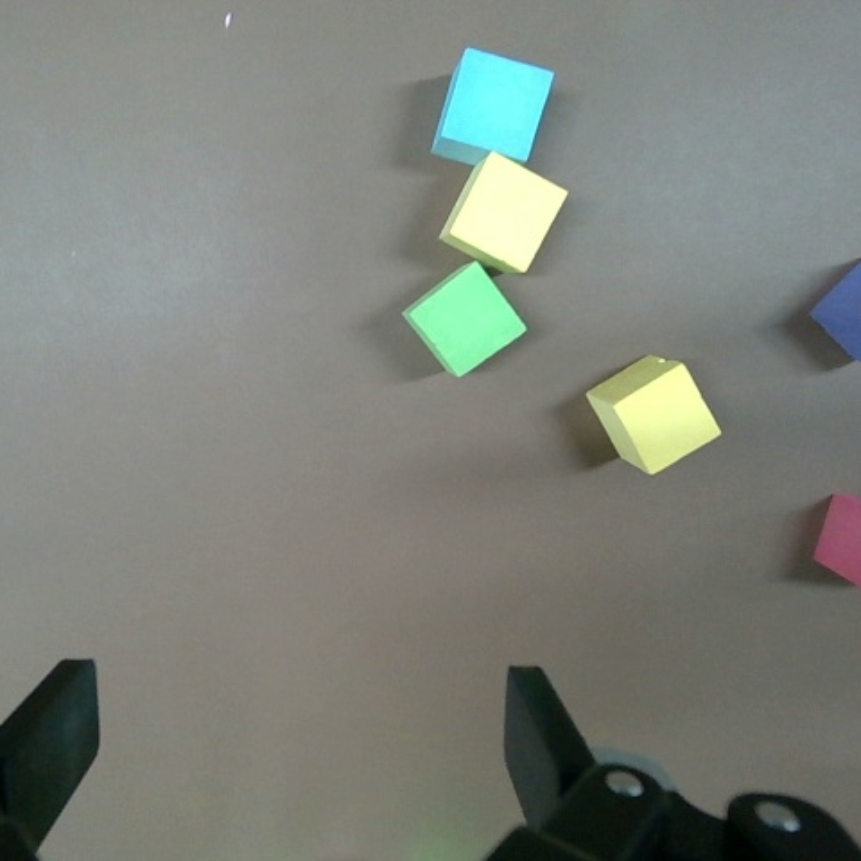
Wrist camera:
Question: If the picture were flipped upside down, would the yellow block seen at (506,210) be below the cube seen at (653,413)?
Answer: yes

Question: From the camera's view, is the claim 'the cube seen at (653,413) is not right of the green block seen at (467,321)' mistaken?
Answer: yes

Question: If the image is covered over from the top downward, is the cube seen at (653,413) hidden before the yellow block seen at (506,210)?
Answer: no

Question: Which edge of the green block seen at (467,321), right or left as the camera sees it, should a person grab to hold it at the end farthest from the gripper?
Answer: right

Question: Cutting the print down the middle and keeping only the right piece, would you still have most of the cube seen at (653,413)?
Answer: yes

